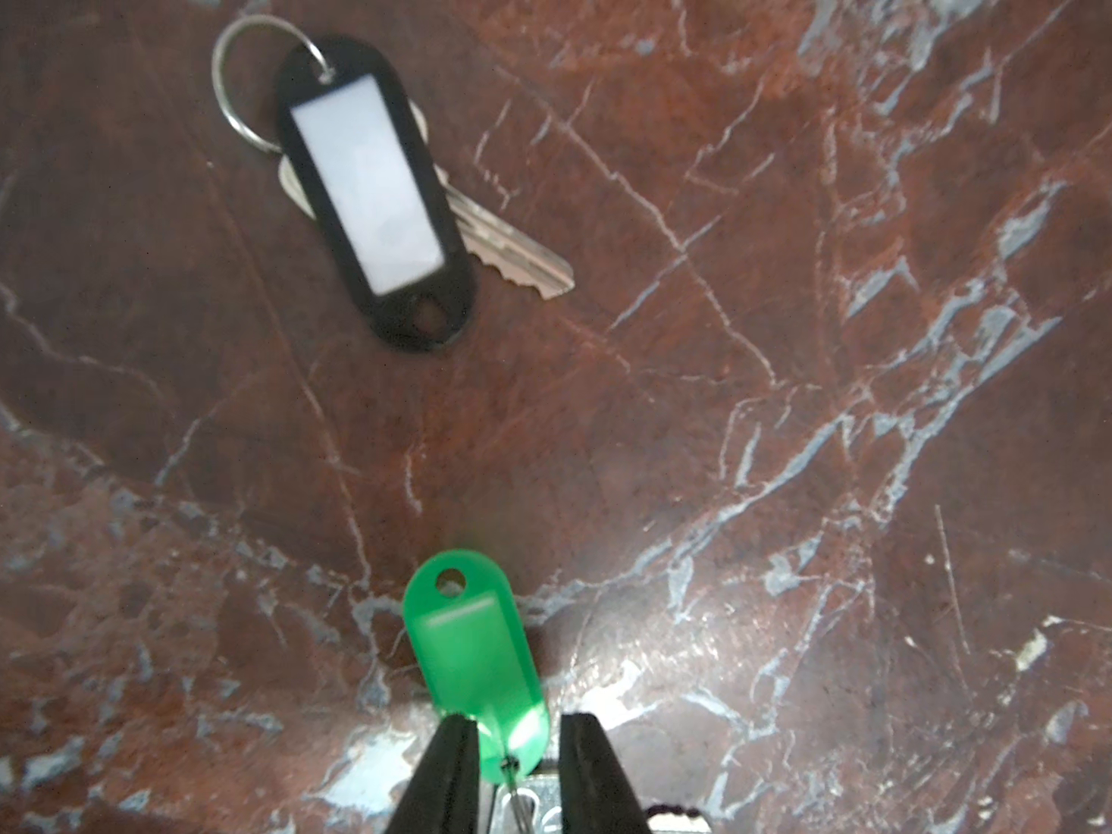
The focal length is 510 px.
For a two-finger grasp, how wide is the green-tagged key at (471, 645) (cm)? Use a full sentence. The green-tagged key at (471, 645) measures 2.2 cm across.
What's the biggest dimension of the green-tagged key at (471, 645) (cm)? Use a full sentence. At its longest, the green-tagged key at (471, 645) measures roughly 5.0 cm.
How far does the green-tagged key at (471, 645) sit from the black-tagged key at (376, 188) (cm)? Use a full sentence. Measured in 3D, the distance from the black-tagged key at (376, 188) to the green-tagged key at (471, 645) is 8.2 cm.
